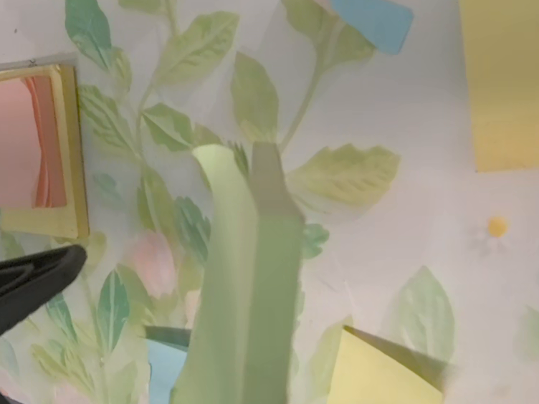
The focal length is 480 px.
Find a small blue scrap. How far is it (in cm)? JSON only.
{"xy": [382, 18], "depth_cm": 21.6}
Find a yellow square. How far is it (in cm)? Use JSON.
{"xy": [382, 401], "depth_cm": 24.0}
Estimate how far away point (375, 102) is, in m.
0.22
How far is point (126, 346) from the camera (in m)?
0.32
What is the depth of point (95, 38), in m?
0.29
